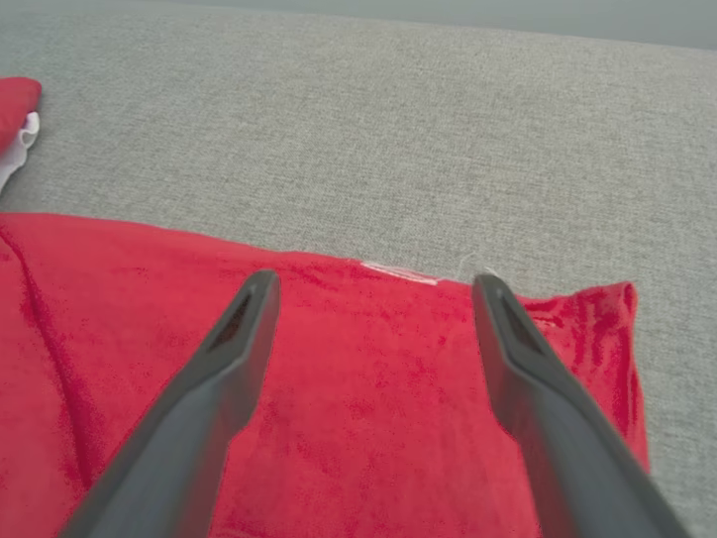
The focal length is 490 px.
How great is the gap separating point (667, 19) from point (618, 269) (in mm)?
396

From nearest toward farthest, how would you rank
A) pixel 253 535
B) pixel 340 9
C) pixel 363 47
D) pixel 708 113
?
pixel 253 535 → pixel 708 113 → pixel 363 47 → pixel 340 9

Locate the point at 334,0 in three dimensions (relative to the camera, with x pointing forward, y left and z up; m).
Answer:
(0.524, 0.027, 0.299)

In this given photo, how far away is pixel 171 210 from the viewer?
19.6 centimetres

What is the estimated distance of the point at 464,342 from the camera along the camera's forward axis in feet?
0.495

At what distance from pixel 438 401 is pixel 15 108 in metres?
0.236

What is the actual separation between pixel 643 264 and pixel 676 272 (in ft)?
0.036

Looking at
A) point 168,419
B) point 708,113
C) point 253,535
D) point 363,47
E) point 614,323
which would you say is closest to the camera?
point 168,419

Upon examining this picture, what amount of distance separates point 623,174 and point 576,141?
0.089ft

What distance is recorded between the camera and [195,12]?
342 millimetres

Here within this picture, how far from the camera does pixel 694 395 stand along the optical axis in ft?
0.464

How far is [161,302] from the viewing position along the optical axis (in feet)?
0.526

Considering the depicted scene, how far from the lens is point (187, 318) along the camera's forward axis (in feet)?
0.514

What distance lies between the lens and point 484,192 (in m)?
0.195

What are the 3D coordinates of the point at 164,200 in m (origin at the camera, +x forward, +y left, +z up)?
(0.199, 0.080, 0.028)

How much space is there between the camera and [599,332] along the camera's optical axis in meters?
0.150

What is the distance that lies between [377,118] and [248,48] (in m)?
0.113

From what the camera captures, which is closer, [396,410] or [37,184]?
[396,410]

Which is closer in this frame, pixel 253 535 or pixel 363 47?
pixel 253 535

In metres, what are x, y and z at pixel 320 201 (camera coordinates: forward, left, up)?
(0.195, 0.015, 0.027)

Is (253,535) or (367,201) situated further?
(367,201)

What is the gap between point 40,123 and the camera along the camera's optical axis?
24.0cm
